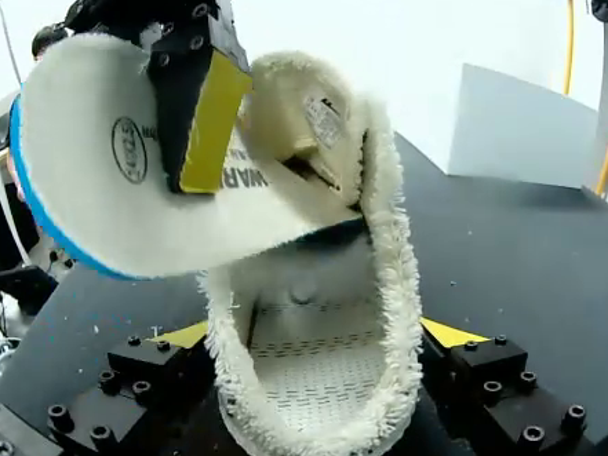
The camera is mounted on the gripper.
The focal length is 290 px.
camera to the point at (561,208) distance pls -> 25.5cm
For this image, is the camera closer to the point at (430,270) or not, when compared with the point at (265,303)? Return a boolean. -> False
I'd like the distance from the camera to the point at (556,288). -> 14.7cm
Which is nearest the camera out of the point at (487,116) and the point at (315,390)? -> The point at (315,390)
If I drew a straight line from the point at (461,37) to the point at (265,303), how long would it be? -> 132.3cm
how far is it the point at (430,270) to the point at (556,288) -> 10.3cm
